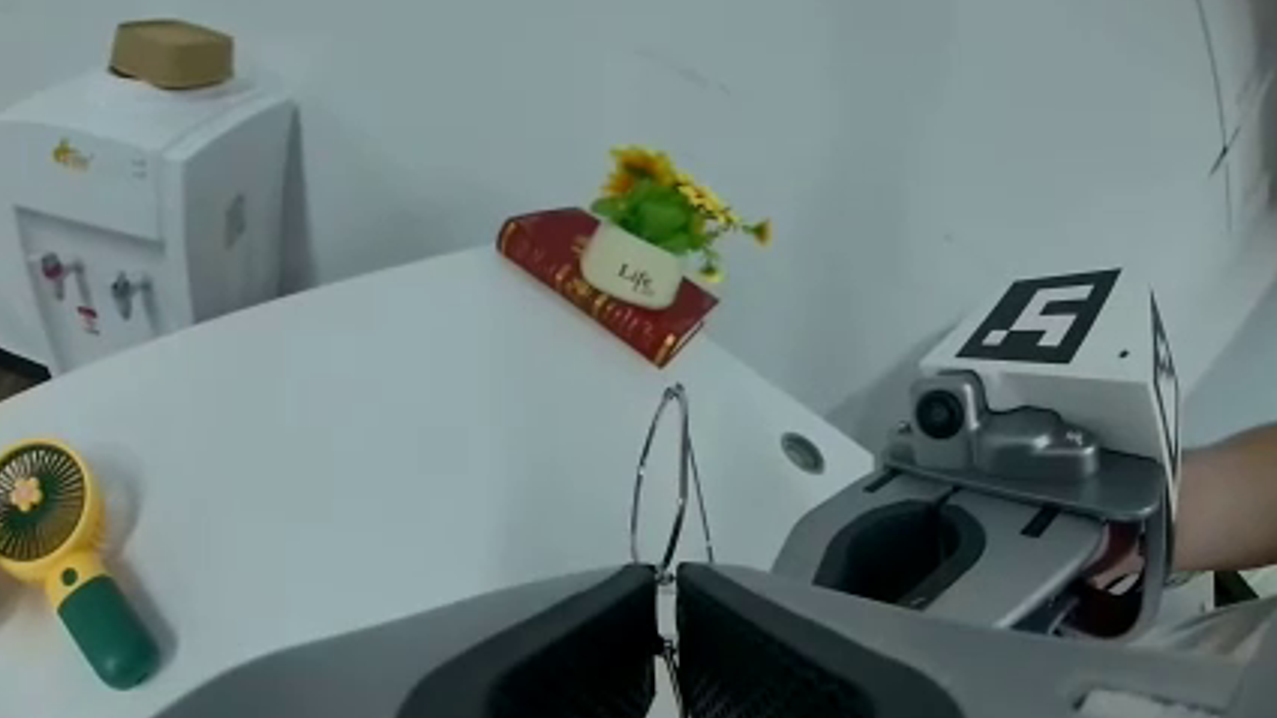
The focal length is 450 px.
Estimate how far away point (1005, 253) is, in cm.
107.2
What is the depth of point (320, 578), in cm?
21.1
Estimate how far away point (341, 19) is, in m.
0.472
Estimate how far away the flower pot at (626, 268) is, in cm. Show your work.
True span ≈ 11.5 cm
Opposite edges: (587, 247), (673, 290)
Span in the image = √((673 - 587)² + (290 - 247)²) = 96 px
Depth = focal length · true span / span in the image = 450 · 11.5 / 96 = 53.9 cm
